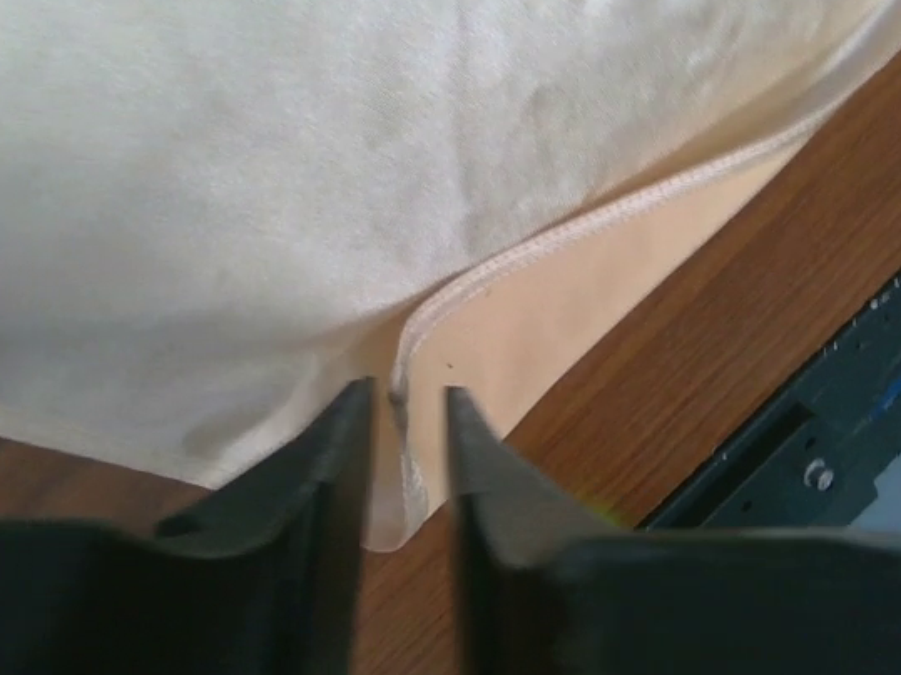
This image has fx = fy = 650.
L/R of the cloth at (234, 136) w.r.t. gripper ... Left.
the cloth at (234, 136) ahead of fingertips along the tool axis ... 5 centimetres.
